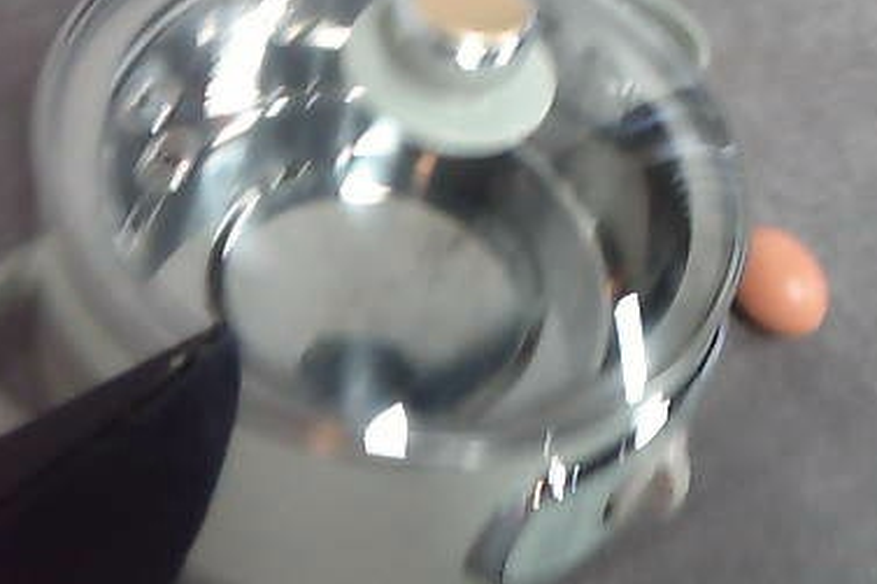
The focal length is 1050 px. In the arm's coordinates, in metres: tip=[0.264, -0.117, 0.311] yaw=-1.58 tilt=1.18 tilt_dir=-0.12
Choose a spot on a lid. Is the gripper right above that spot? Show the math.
Lid: at (543, 238)
Where the gripper would land: below the picture
Offset right in the picture ≈ 0.045 m
Offset up in the picture ≈ 0.238 m
Picture right, in the arm's axes = (cos(yaw), sin(yaw)) = (cos(-1.58), sin(-1.58)) = (-0.009, -1.000)
Picture up, in the arm's axes = (-sin(yaw), cos(yaw)) = (1.000, -0.009)
Move = offset right × picture right + offset up × picture up = 0.045 × (-0.009, -1.000) + 0.238 × (1.000, -0.009) = (0.238, -0.047) m
New position = tip + move = (0.264, -0.117) + (0.238, -0.047) = (0.502, -0.164) m
Length of the move = √(0.238² + (-0.047)²) = 0.243 m
Lined up (within 0.02 m)? 0.243 ≥ 0.02, so no
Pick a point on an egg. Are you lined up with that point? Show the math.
Egg: at (787, 289)
Where the gripper would land: below the picture
Offset right in the picture ≈ 0.168 m
Offset up in the picture ≈ 0.241 m
Picture right, in the arm's axes = (cos(yaw), sin(yaw)) = (cos(-1.58), sin(-1.58)) = (-0.009, -1.000)
Picture up, in the arm's axes = (-sin(yaw), cos(yaw)) = (1.000, -0.009)
Move = offset right × picture right + offset up × picture up = 0.168 × (-0.009, -1.000) + 0.241 × (1.000, -0.009) = (0.239, -0.170) m
New position = tip + move = (0.264, -0.117) + (0.239, -0.170) = (0.503, -0.287) m
Length of the move = √(0.239² + (-0.170)²) = 0.293 m
Lined up (within 0.02 m)? 0.293 ≥ 0.02, so no
